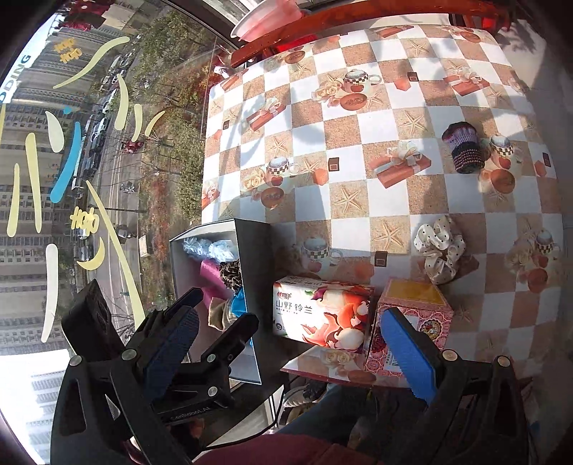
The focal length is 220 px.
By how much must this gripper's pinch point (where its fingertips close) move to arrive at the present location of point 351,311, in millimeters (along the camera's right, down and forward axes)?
(84, 55, 152)

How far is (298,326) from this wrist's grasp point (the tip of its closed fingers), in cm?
21.2

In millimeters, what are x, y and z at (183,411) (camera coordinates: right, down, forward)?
(-70, 111, 103)

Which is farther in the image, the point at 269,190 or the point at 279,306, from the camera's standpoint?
the point at 269,190

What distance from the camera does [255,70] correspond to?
429mm

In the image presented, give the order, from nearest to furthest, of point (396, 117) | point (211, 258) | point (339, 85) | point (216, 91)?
point (396, 117)
point (339, 85)
point (211, 258)
point (216, 91)

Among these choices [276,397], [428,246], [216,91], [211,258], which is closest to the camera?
[428,246]

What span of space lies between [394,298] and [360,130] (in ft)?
0.933

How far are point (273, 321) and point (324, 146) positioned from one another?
0.316m

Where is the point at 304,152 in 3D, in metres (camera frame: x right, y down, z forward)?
(0.029, -0.171, 0.385)

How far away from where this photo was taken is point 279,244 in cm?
41.3

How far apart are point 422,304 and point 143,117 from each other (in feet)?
2.729

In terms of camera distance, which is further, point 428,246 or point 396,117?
point 396,117

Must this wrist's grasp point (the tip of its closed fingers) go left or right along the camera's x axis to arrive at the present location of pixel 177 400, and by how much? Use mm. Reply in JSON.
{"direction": "left", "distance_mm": 76}

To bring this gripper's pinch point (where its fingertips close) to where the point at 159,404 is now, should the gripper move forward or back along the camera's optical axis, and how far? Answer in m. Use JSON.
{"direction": "back", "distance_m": 0.026}

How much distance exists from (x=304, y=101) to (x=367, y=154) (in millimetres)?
181

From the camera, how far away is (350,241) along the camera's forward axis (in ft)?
1.144

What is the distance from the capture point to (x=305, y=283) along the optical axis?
13.45 inches

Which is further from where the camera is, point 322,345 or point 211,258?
point 211,258

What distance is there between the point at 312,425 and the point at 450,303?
363 millimetres

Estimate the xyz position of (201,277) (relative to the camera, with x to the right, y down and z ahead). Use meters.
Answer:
(-0.206, 0.077, 0.489)

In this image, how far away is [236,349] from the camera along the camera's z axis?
0.140 metres

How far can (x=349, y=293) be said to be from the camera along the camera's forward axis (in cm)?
28.9

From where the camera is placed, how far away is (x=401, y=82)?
0.283 meters

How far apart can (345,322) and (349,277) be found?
86mm

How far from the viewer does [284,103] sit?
40.1 cm

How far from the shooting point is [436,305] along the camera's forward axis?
17.4cm
